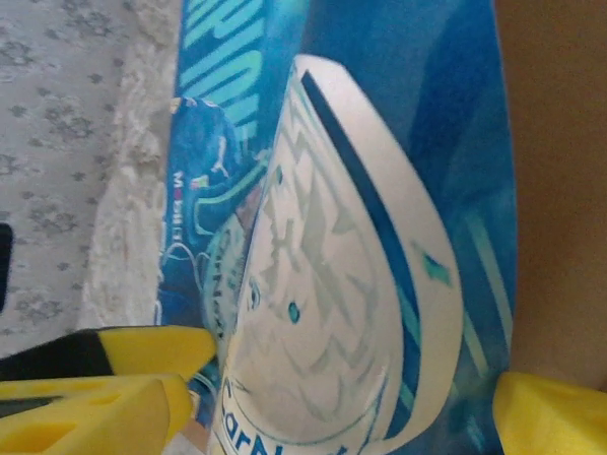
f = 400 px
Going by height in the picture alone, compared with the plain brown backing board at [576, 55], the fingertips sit lower.
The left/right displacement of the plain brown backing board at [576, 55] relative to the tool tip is 6.7 cm to the right.
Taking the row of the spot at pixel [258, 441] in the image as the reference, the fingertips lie above it.
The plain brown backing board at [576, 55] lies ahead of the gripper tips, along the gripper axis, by 4.8 cm.
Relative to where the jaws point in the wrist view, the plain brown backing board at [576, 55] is 7.3 cm up.
